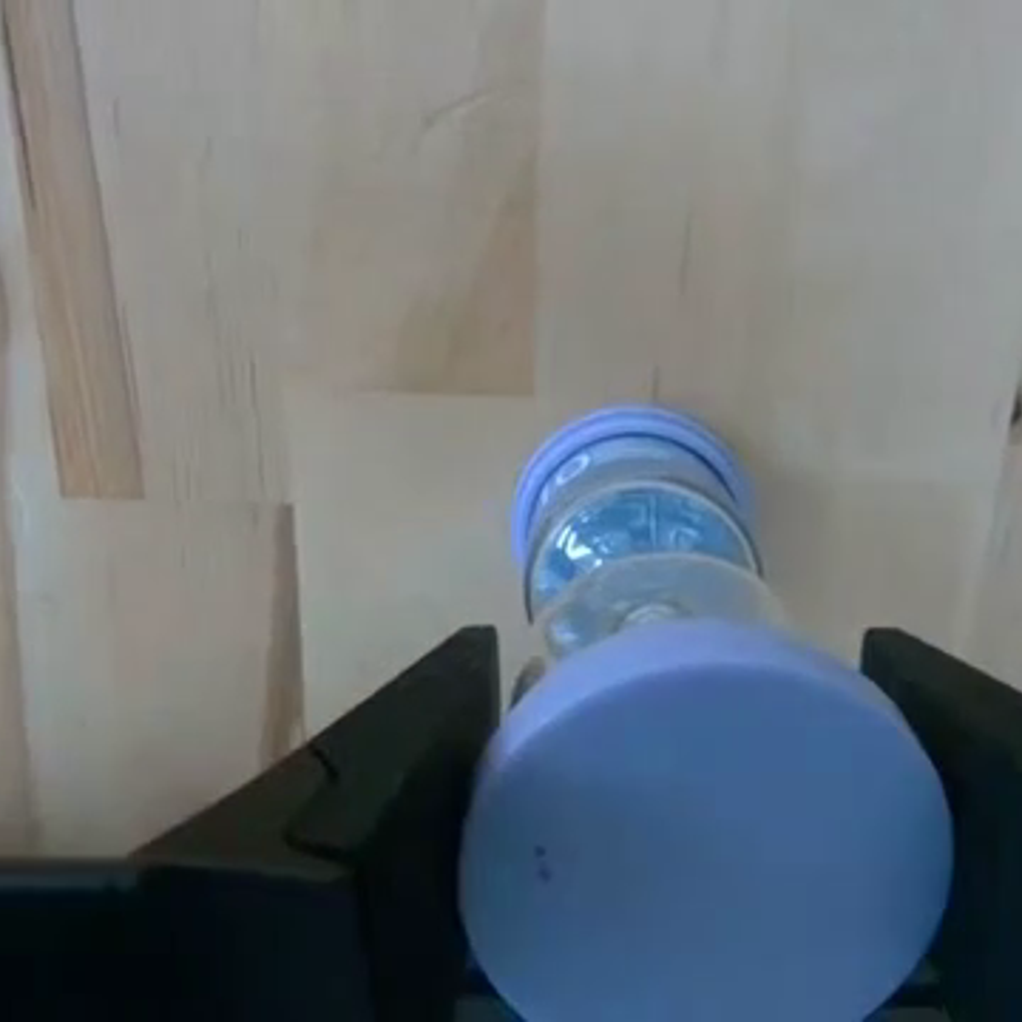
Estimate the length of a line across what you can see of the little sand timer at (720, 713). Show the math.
True size ≈ 3.2 cm
Edge pixels: (506, 713), (901, 713)
Size in pixels = 901 − 506 = 395 px
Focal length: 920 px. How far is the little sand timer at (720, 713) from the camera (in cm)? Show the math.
Depth = focal length × true size ÷ size in pixels = 920 × 3.2 ÷ 395 = 7.5 cm
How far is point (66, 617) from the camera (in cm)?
17.9
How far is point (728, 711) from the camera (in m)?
0.073
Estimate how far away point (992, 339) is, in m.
0.163
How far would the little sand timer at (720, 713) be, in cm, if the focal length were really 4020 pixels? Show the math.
Depth = focal length × true size ÷ size in pixels = 4020 × 3.2 ÷ 395 = 32.6 cm
